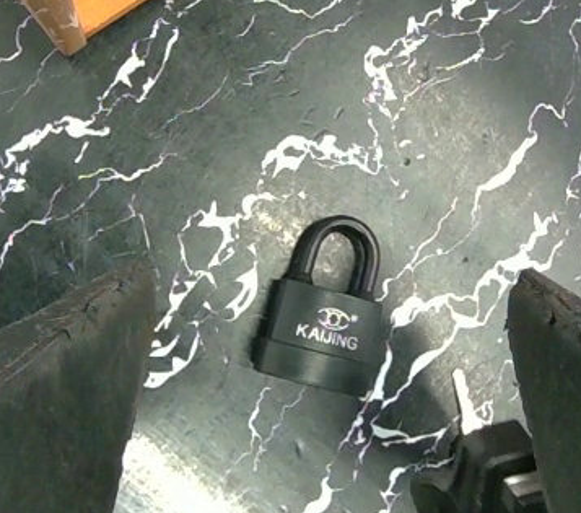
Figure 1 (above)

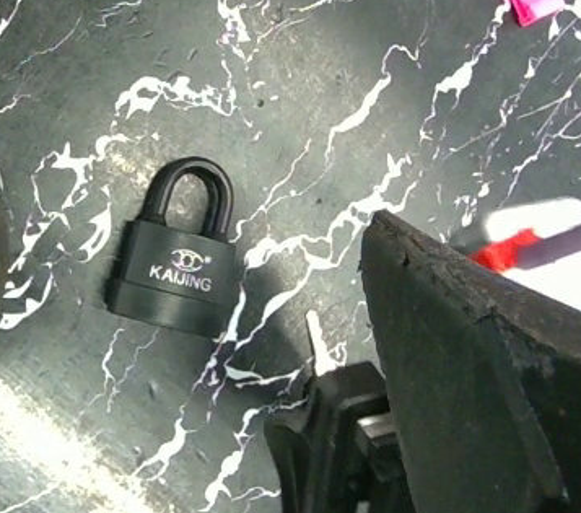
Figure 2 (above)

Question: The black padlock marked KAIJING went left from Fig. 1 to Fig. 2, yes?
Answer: yes

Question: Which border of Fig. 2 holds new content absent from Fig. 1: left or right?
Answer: right

